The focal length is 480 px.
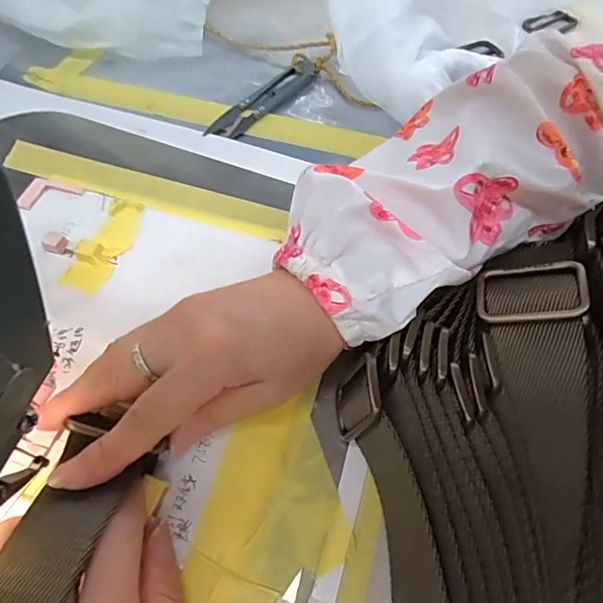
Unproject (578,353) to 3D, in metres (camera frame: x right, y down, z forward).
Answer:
(0.112, 0.021, 0.193)

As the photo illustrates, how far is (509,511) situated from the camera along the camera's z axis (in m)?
0.179

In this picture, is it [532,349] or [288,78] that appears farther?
[288,78]

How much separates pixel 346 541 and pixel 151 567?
0.262 ft

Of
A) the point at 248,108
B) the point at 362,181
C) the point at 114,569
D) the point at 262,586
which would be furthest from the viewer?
the point at 248,108

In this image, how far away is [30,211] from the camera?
0.296 metres

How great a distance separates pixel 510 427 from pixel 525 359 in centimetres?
2.9

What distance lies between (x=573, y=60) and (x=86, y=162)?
0.291 metres

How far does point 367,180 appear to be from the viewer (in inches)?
8.96

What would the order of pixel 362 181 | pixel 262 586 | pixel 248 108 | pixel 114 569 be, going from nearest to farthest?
pixel 114 569, pixel 262 586, pixel 362 181, pixel 248 108

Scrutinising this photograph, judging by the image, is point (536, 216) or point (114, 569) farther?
point (536, 216)

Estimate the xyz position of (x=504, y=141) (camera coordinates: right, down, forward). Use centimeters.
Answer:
(9.5, -7.5, 22.1)

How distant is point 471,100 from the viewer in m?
0.251

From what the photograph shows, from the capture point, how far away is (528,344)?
201 millimetres

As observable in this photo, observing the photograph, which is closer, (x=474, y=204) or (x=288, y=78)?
(x=474, y=204)

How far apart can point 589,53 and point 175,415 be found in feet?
0.844

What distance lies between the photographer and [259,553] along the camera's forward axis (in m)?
0.201

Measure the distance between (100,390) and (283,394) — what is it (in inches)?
3.06

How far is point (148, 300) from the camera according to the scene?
0.268m

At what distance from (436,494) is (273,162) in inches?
8.96

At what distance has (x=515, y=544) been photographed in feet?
0.571

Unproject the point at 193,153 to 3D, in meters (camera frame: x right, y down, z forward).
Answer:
(-0.073, -0.101, 0.323)

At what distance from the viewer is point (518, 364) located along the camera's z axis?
0.201 m
